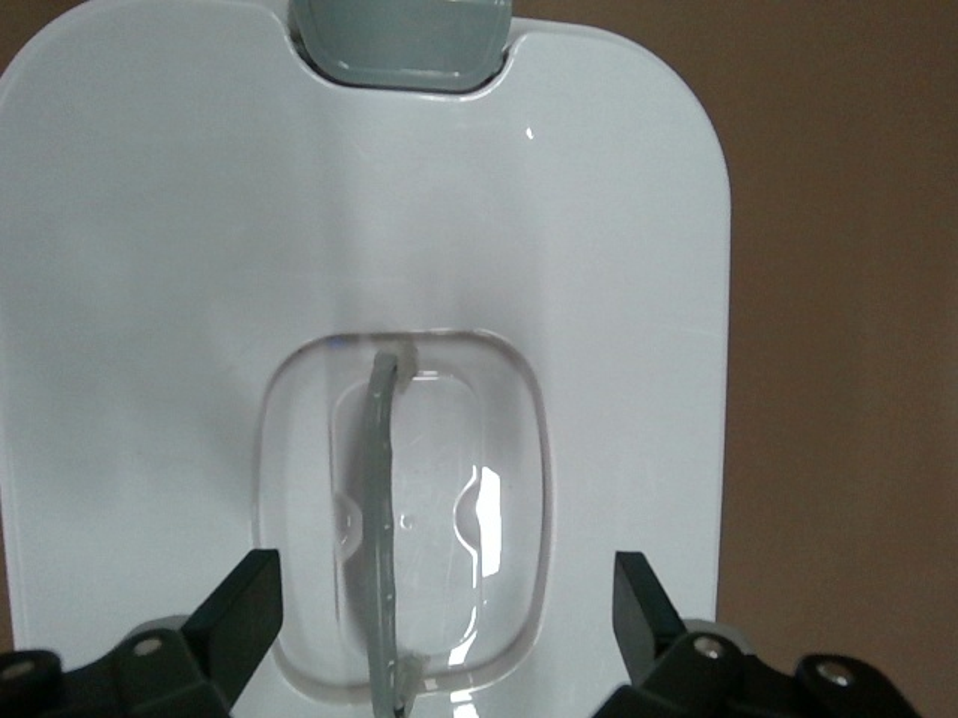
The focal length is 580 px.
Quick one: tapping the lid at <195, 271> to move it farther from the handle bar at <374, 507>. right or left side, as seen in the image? right
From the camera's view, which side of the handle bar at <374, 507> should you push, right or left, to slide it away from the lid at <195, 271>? left
